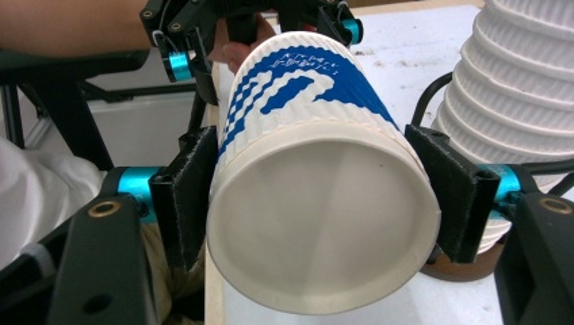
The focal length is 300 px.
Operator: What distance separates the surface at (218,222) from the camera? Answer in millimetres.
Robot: It's about 76 millimetres away.
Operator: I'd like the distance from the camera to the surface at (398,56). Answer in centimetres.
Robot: The surface at (398,56) sits about 46.2 centimetres away.
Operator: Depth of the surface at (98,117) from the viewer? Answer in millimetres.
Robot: About 1439 millimetres.
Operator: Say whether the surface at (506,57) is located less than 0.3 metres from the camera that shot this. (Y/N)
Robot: Y
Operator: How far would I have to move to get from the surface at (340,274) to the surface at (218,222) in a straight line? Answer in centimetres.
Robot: ~3.9 centimetres
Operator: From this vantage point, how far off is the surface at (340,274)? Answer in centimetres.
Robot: It's 8.6 centimetres away.
